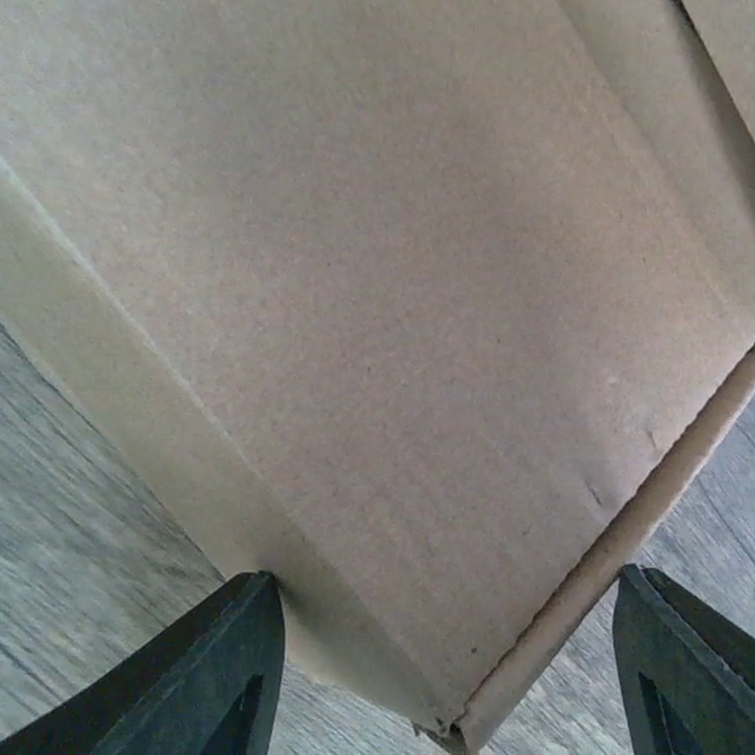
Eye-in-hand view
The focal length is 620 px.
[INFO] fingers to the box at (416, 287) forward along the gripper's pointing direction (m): 0.010
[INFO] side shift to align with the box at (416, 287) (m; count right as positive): -0.005
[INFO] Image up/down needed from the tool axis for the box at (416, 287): up
